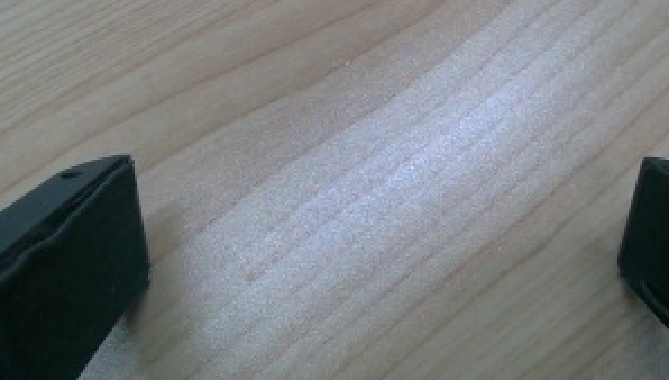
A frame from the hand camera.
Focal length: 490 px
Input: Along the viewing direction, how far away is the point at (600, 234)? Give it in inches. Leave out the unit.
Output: 3.9
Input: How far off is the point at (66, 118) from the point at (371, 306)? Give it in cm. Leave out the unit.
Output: 7.9
